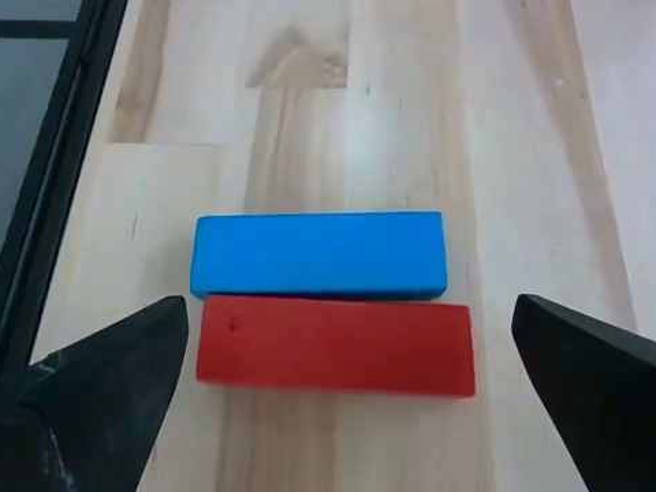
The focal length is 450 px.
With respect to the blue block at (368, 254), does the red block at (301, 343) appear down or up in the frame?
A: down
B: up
A
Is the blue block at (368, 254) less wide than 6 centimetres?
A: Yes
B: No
A
